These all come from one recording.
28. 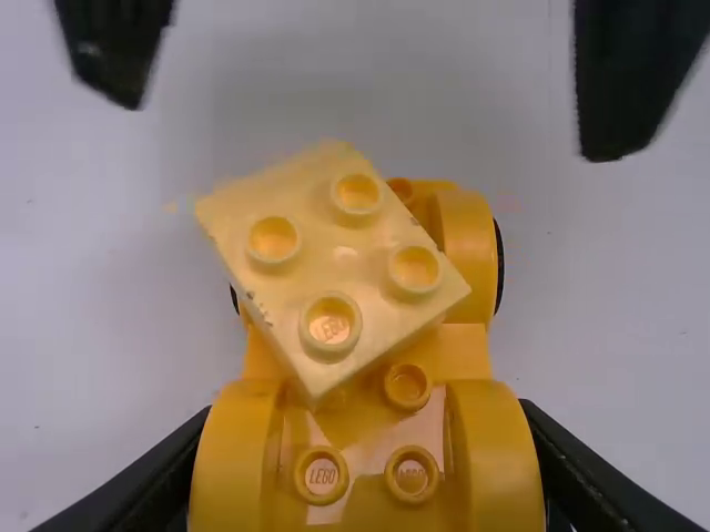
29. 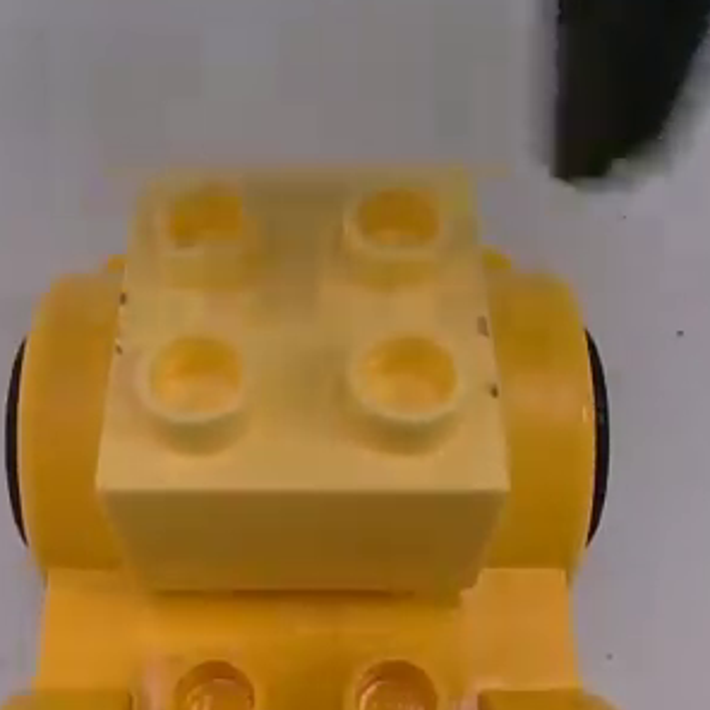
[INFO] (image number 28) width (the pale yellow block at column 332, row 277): 3.3 cm
